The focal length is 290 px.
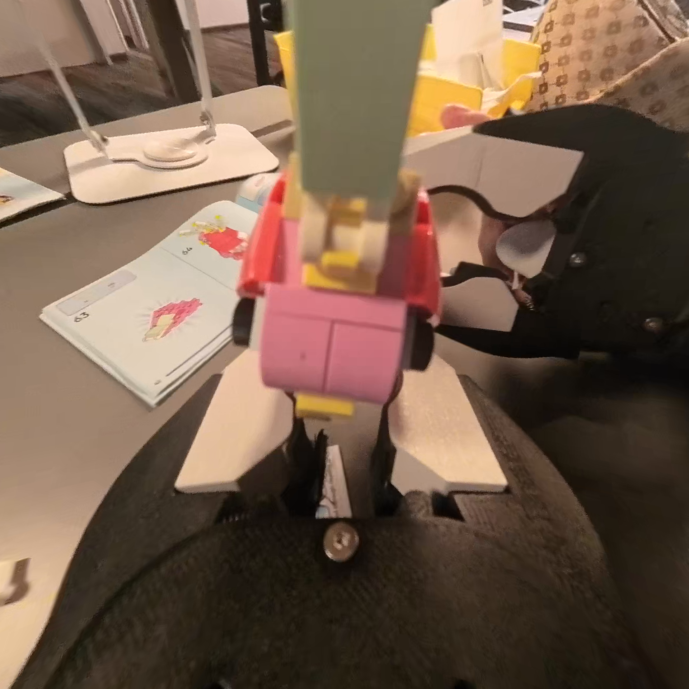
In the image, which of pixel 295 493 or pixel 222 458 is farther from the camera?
pixel 295 493

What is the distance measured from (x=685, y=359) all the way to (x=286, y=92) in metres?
0.70

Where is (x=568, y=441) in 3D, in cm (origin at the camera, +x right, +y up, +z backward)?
(14.4, -6.2, -18.5)

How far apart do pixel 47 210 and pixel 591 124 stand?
425 mm

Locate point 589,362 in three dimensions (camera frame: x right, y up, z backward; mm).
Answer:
(189, -14, -223)

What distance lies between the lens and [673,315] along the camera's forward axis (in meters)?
0.12

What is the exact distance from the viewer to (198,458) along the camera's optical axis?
6.8 cm

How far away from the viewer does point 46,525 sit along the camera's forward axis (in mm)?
140

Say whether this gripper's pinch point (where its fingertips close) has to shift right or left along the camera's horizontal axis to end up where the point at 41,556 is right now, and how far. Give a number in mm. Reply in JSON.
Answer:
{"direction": "left", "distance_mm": 140}

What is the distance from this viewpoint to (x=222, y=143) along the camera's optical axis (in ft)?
1.29

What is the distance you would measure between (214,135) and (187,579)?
1.653ft

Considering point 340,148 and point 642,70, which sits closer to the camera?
point 340,148

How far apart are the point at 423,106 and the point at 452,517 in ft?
1.33

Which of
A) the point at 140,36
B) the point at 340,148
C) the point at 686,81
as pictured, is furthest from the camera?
the point at 140,36

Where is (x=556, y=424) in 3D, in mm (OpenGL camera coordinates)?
(141, -53, -192)

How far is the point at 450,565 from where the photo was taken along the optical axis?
0.05m

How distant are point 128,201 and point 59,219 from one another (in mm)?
61

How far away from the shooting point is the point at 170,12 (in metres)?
1.94

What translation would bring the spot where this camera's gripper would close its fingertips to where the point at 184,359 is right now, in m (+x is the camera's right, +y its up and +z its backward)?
(-0.110, -0.025, -0.046)

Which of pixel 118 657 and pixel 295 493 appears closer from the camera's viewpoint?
pixel 118 657

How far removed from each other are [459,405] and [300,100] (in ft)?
0.25

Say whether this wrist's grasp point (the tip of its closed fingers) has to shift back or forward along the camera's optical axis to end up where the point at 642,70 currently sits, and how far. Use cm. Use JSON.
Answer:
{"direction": "forward", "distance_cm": 20.7}

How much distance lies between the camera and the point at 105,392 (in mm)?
182

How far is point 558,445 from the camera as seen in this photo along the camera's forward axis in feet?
0.60

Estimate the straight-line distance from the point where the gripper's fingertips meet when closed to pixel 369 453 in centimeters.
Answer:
8.3

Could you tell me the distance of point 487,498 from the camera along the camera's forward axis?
0.200 feet

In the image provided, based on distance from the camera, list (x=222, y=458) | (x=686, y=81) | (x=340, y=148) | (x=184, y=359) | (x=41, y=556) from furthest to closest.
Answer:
(x=686, y=81)
(x=184, y=359)
(x=41, y=556)
(x=222, y=458)
(x=340, y=148)
